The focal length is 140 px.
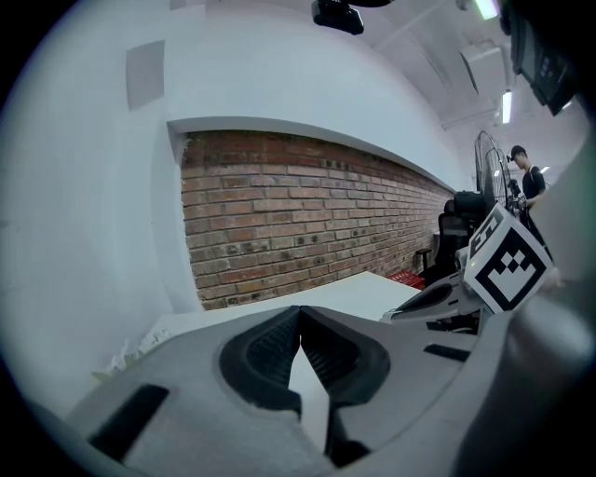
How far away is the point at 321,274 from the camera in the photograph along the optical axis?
761 millimetres

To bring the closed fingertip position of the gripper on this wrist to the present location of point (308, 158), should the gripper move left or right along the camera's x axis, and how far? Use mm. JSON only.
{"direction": "right", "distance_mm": 44}

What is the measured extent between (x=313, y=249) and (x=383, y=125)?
0.97 meters

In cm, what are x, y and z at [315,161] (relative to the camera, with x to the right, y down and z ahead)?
(8.9, -41.9, 70.4)

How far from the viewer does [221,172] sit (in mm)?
532

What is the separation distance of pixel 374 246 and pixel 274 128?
93.6 cm

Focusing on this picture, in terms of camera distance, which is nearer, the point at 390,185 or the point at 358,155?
the point at 358,155

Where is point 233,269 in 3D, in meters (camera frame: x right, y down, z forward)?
(-0.290, 0.137, 0.580)

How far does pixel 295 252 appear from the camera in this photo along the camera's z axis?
69.1 centimetres

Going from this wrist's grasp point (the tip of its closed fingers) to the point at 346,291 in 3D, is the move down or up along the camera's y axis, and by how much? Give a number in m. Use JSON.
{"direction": "down", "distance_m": 0.129}

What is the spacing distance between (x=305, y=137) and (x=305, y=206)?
1.288 feet

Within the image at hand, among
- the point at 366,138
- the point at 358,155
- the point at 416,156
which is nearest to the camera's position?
the point at 366,138

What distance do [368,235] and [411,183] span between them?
865mm

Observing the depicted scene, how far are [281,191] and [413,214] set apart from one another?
131.0cm

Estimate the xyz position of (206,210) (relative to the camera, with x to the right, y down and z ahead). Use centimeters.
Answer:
(-38.9, -12.0, 52.2)

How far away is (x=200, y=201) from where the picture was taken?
20.07 inches

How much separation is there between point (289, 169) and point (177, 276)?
663mm

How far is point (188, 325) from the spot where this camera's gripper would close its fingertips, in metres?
0.40

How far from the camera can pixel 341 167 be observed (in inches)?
30.45

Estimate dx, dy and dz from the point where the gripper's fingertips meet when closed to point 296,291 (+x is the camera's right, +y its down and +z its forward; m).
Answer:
(-0.020, 0.222, 0.598)

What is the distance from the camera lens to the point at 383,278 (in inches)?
20.09

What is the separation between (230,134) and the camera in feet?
1.72

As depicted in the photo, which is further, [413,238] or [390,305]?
[413,238]

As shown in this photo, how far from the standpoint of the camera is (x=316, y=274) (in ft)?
2.45

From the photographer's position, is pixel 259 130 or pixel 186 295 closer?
pixel 186 295

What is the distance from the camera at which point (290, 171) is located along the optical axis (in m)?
0.66

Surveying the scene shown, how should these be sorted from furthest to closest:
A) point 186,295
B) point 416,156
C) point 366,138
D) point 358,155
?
point 416,156 → point 358,155 → point 366,138 → point 186,295
